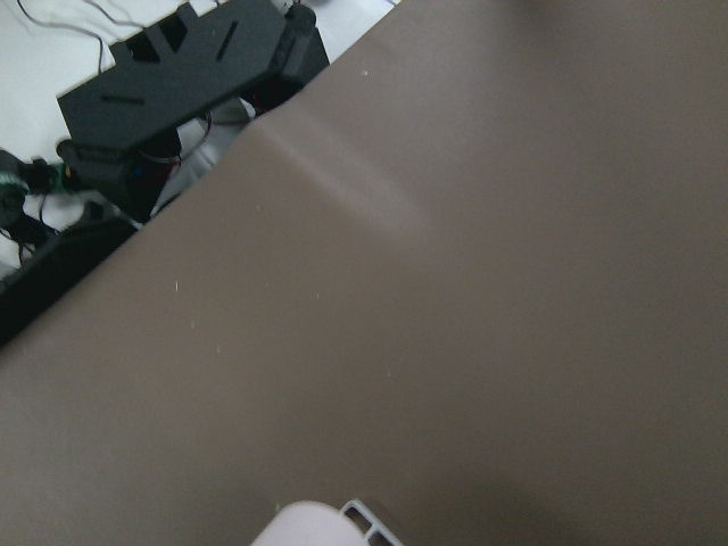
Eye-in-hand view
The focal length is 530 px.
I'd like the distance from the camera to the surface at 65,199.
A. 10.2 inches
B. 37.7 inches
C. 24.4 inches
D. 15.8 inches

C

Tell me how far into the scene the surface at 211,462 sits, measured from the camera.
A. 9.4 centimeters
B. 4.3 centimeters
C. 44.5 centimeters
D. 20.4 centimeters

C

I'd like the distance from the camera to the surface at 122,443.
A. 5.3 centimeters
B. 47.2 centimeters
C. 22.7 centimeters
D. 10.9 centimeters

B

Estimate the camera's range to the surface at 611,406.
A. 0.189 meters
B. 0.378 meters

B

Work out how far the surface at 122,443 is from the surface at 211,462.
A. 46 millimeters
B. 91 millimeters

B

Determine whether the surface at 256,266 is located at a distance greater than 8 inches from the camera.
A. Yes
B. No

A

